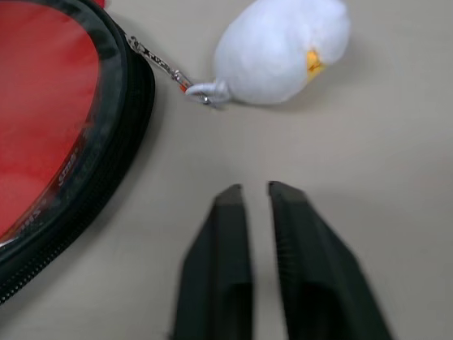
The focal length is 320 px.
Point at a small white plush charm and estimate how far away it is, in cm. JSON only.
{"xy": [282, 45], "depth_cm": 13.3}
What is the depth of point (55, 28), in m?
0.170
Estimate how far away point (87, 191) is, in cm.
13.4
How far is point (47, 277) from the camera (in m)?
0.136
